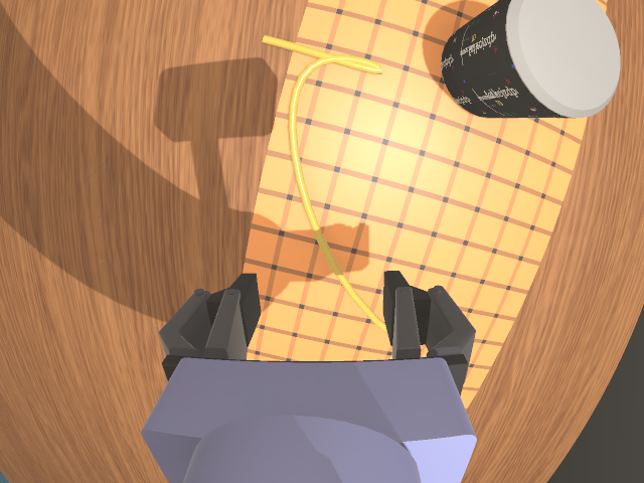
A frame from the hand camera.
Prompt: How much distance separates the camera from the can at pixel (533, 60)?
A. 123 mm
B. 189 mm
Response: A

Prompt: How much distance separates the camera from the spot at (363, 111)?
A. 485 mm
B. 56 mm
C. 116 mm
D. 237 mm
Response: D

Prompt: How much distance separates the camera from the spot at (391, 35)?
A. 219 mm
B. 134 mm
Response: A

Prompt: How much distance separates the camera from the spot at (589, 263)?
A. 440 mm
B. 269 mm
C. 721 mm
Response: B

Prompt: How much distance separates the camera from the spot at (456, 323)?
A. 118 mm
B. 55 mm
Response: A

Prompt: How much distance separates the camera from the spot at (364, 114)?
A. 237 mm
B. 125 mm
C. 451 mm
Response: A

